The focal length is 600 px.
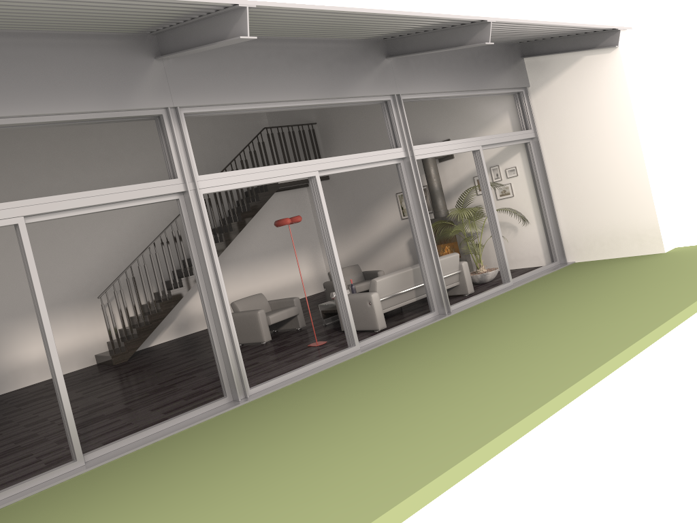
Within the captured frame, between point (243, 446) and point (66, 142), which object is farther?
point (66, 142)

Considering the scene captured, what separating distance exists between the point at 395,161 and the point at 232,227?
5692 mm

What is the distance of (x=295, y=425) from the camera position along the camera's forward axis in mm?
4969

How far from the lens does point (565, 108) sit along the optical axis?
9822mm

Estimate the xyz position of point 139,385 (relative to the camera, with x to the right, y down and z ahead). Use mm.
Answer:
(-2917, 2054, 8433)

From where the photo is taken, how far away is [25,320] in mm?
11057

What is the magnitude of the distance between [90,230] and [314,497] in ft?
32.5

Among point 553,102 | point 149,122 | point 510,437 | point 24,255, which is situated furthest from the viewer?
point 149,122

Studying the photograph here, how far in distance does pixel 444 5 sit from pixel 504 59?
2096mm

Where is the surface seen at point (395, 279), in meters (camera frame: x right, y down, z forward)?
(0.65, 0.58, 8.43)

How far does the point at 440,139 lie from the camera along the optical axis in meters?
11.9

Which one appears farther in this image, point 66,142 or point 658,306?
point 66,142

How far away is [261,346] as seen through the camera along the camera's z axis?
363 inches

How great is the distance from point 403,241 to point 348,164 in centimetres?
590

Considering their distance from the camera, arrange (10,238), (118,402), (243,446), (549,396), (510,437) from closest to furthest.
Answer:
(510,437)
(549,396)
(243,446)
(118,402)
(10,238)

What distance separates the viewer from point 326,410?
204 inches

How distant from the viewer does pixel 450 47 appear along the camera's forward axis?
737cm

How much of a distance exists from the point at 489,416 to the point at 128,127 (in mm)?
11923

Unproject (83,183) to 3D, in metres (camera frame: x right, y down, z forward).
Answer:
(-5.71, -1.18, 12.99)

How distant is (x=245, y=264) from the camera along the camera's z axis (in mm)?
14056

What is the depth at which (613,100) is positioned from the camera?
9.21 meters

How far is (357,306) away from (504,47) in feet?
16.4

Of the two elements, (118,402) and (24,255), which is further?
(118,402)
